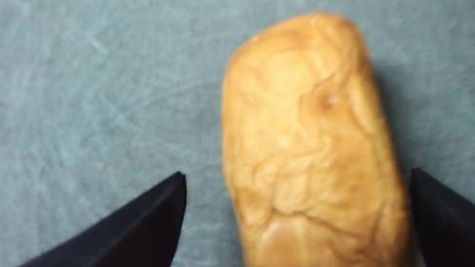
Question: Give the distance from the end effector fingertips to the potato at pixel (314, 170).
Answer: Around 2.0 cm to the potato at pixel (314, 170).

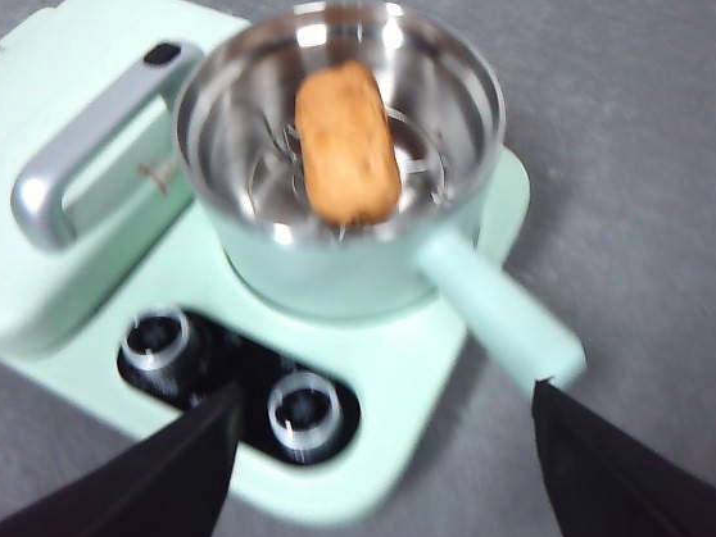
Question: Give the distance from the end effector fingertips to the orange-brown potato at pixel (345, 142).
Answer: Around 17.1 cm to the orange-brown potato at pixel (345, 142).

